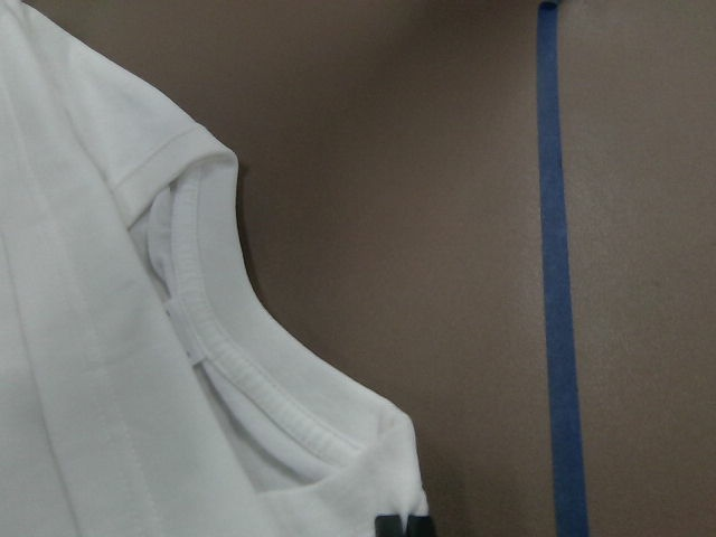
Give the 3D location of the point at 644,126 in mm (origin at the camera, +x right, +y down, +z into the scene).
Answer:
(130, -64, 236)

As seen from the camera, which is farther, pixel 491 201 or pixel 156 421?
pixel 491 201

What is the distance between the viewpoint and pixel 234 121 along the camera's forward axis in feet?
0.841

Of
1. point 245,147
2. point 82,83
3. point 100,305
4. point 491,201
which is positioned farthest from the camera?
point 82,83

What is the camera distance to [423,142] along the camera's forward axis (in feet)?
0.788

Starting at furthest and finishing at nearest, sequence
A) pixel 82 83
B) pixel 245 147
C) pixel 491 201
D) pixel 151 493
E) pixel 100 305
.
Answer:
pixel 82 83, pixel 245 147, pixel 491 201, pixel 100 305, pixel 151 493

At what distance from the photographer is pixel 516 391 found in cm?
18.3

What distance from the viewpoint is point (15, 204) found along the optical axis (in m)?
0.231

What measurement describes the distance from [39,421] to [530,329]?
0.181 metres

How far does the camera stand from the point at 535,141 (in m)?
0.236

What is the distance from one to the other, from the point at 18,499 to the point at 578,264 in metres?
0.218

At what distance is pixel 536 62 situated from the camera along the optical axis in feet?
0.854

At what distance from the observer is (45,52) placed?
28.3cm

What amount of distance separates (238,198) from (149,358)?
8.2cm

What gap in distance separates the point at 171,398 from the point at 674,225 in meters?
0.206

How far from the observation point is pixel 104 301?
200 millimetres

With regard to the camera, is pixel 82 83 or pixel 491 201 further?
pixel 82 83

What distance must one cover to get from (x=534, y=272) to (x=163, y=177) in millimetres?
165

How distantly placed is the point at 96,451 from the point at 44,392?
0.032m

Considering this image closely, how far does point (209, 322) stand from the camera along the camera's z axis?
0.199m

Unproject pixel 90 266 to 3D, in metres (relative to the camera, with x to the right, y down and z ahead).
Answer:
(-0.109, 0.000, 0.210)

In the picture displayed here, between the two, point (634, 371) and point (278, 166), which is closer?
point (634, 371)

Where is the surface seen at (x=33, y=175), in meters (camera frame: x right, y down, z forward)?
(-0.150, -0.042, 0.238)
